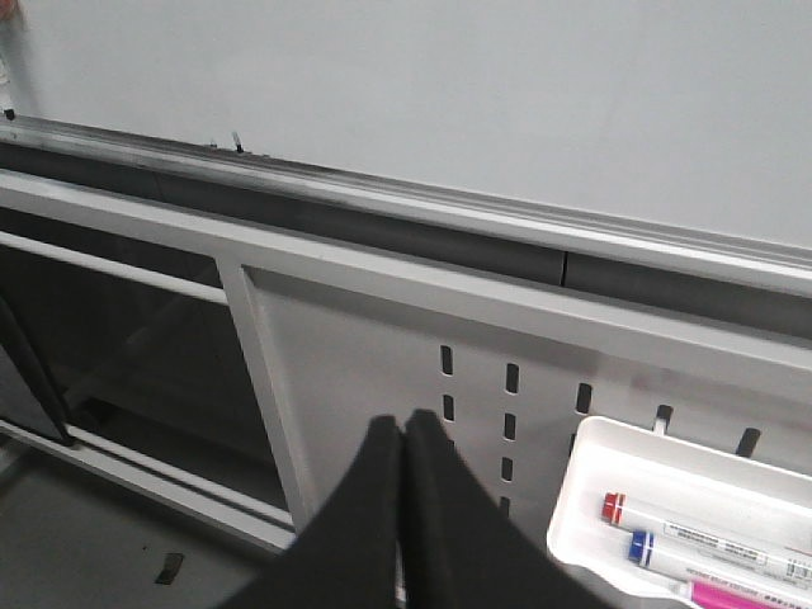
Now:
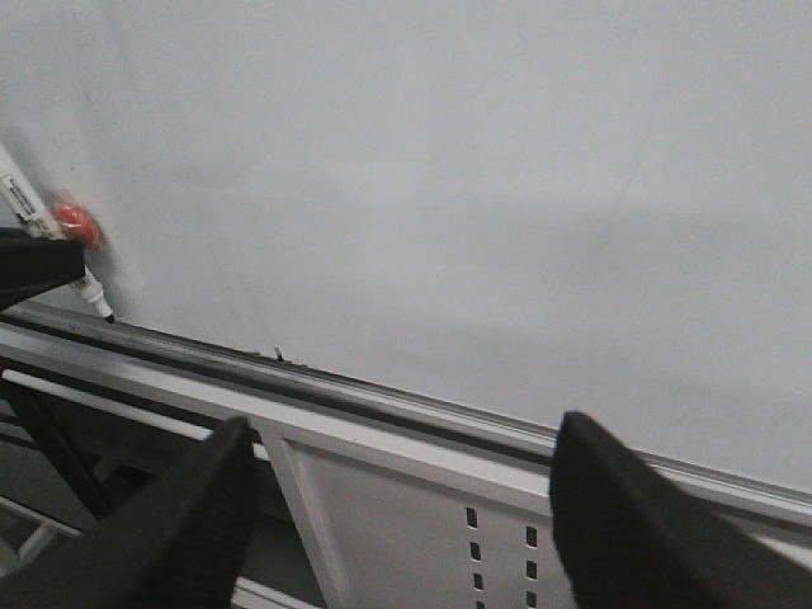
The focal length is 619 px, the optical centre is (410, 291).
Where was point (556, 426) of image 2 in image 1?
[549, 206]
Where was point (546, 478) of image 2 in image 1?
[532, 290]
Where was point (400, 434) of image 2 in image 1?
[371, 249]
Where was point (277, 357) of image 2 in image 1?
[236, 147]
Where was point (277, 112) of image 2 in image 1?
out of view
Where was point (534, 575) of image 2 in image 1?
[513, 433]
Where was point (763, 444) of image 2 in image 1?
[793, 193]
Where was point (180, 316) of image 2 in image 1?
[128, 101]
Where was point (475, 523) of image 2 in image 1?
[450, 367]
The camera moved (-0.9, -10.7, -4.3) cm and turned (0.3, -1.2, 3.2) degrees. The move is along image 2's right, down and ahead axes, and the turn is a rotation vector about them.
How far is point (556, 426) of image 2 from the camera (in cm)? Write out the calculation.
In image 1: (549, 206)
Lens distortion: small
Without the rotation = (549, 206) rotated by (-0.3, 1.2, -3.2) degrees = (558, 201)
Shift in y = 201 − 426 = -225 px
Pixels from centre = 201 − 291 = -90 px
Depth = (focal length × move down − pixels from centre × move ahead) ÷ shift = (619 × (-10.7) − (-90) × (-4.3)) ÷ (-225) = (-6623.3 − 387) ÷ (-225) = -7010.3 ÷ (-225) = 31.2 cm
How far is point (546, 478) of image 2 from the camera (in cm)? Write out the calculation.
In image 1: (532, 290)
Lens distortion: small
Without the rotation = (532, 290) rotated by (-0.3, 1.2, -3.2) degrees = (545, 286)
Shift in y = 286 − 478 = -192 px
Pixels from centre = 286 − 291 = -5 px
Depth = (focal length × move down − pixels from centre × move ahead) ÷ shift = (619 × (-10.7) − (-5) × (-4.3)) ÷ (-192) = (-6623.3 − 21.5) ÷ (-192) = -6644.8 ÷ (-192) = 34.6 cm
